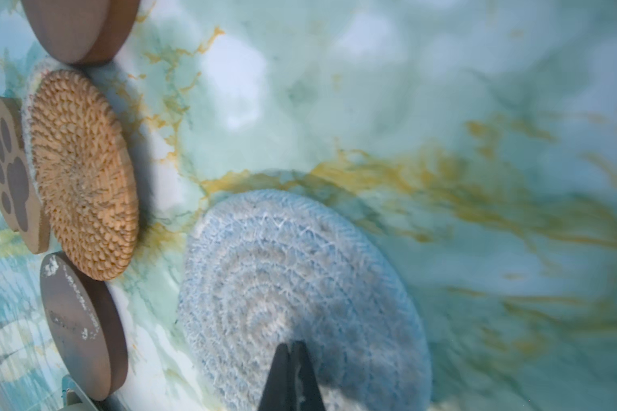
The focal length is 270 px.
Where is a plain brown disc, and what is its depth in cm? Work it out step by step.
Position in the image: (82, 315)
Opposite edges: (61, 252), (107, 395)
Span in the image = sqrt((107 - 61)^2 + (395 - 252)^2) = 150 px
True span ≈ 10.1 cm
Depth = focal length * true span / span in the image = 270 * 10.1 / 150 = 18.2 cm
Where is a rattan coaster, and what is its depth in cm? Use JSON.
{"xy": [82, 162], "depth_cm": 14.0}
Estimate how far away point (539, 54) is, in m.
0.056
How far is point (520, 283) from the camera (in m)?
0.064
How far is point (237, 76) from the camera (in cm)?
9.6
